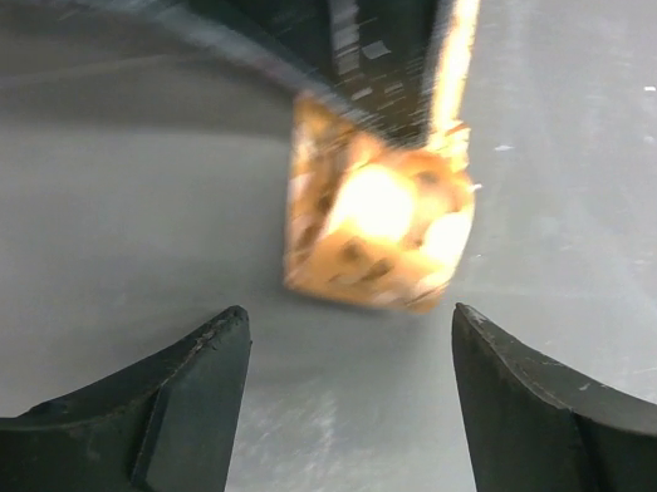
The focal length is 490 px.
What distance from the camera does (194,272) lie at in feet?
0.50

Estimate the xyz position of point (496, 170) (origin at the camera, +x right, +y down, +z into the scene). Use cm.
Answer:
(5.7, -2.6, 16.4)

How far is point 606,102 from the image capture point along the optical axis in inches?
6.55

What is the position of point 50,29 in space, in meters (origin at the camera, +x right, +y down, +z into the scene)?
(-0.076, -0.059, 0.137)

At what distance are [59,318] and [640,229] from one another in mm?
199

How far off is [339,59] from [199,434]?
9.1 centimetres

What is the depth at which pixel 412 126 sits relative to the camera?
0.14 m

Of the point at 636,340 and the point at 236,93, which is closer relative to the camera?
the point at 236,93

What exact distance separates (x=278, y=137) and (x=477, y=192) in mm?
69

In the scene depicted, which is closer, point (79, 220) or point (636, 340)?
point (79, 220)

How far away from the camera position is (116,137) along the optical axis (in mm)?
143

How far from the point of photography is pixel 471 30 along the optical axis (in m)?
0.16

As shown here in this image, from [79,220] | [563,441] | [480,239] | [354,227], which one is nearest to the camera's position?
[563,441]

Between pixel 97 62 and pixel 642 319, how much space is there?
205 mm

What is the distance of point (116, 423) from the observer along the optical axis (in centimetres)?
6.8

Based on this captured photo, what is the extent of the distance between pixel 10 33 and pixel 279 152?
0.258 feet

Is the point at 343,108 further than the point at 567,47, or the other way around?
the point at 567,47

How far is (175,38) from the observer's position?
0.466ft

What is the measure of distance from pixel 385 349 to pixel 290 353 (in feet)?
0.10

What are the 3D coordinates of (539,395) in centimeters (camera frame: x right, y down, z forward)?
(3.6, 2.6, 8.2)

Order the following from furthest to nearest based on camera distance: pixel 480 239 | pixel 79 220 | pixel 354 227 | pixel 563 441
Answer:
pixel 480 239
pixel 79 220
pixel 354 227
pixel 563 441

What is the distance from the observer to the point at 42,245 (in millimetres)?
145

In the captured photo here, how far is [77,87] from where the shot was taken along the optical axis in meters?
0.14
